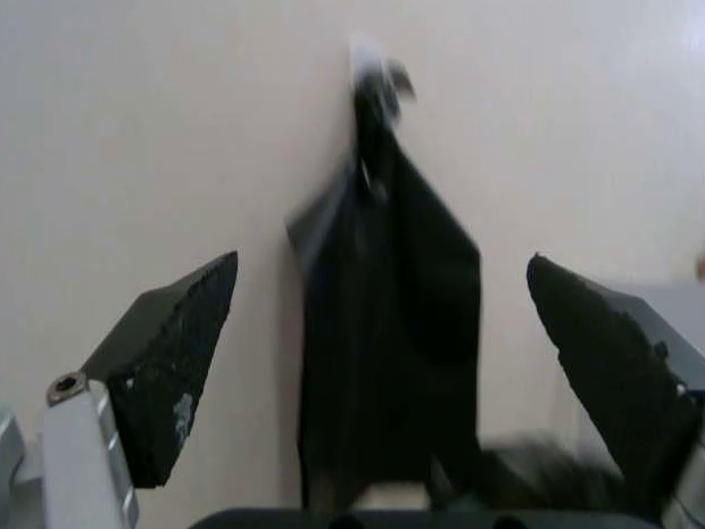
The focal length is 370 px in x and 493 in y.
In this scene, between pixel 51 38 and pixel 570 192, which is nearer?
pixel 51 38

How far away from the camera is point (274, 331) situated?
15.85 inches

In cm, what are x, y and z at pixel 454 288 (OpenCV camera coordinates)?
(13.4, 2.4, 48.6)

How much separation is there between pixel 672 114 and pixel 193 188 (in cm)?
152.4

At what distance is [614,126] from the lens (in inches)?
37.42

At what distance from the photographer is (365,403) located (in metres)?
0.439

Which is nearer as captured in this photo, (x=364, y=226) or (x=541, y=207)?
(x=364, y=226)

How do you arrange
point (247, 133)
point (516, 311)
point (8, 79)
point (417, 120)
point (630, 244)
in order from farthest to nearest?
point (630, 244) → point (516, 311) → point (417, 120) → point (247, 133) → point (8, 79)

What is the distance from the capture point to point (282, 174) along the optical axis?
15.91 inches

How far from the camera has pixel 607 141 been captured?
93.0 cm

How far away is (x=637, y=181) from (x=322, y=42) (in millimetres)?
1060

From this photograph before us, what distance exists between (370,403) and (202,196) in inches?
10.10

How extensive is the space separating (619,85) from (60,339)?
1207 mm

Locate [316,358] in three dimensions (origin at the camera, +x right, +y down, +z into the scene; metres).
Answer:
(-0.035, 0.069, 0.361)

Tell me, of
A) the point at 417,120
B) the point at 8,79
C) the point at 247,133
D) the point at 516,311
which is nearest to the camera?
the point at 8,79

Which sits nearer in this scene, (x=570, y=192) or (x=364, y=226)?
(x=364, y=226)

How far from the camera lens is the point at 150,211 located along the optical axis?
12.88 inches

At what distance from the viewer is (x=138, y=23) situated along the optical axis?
0.318m

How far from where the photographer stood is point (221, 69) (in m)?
0.362

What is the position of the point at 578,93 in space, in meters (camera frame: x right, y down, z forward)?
(0.508, -0.288, 0.828)

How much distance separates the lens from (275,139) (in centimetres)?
39.9

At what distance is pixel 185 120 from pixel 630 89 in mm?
1161

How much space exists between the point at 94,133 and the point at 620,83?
45.63 inches
